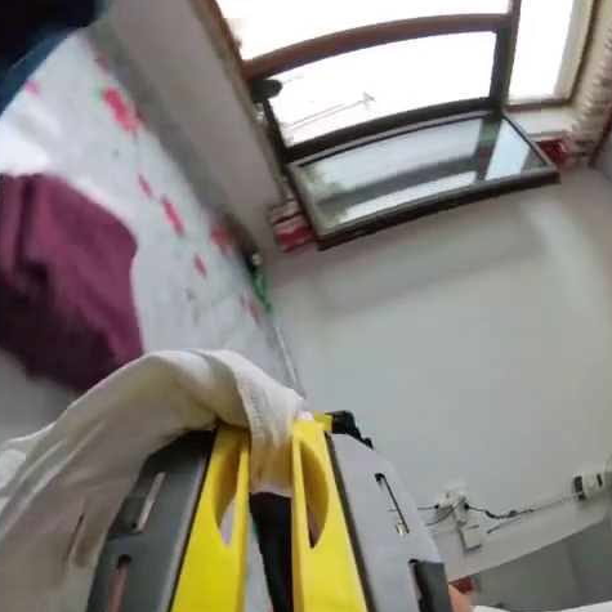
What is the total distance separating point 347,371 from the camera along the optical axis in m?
2.299

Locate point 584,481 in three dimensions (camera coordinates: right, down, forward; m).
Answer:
(1.729, 0.898, 1.662)

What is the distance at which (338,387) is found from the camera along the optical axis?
89.42 inches

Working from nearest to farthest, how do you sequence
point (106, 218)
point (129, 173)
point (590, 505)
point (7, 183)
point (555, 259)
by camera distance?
point (7, 183)
point (106, 218)
point (129, 173)
point (590, 505)
point (555, 259)

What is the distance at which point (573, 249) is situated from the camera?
90.51 inches

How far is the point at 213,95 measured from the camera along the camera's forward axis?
173.5 cm

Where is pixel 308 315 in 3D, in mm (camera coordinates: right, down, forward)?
(18, 58, 2528)

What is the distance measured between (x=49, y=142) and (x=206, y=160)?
145.9 cm

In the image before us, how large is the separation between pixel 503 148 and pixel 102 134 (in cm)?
252.2

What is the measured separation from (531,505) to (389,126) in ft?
8.606

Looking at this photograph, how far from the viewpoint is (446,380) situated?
2118mm

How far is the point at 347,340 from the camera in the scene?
93.89 inches

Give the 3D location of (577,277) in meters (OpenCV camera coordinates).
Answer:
(1.882, -0.331, 2.212)

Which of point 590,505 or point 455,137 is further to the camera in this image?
point 455,137

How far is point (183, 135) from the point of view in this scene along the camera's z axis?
184.5 centimetres

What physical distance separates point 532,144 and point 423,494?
8.000 ft

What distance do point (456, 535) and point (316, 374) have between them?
1.337 meters

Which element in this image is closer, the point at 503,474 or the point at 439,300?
the point at 503,474

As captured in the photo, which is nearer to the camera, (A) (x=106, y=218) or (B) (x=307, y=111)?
(A) (x=106, y=218)

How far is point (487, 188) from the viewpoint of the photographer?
2.185 metres

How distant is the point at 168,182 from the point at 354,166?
1469mm

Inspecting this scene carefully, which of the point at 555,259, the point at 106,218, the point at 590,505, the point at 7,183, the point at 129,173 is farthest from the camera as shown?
the point at 555,259

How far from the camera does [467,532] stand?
1709mm
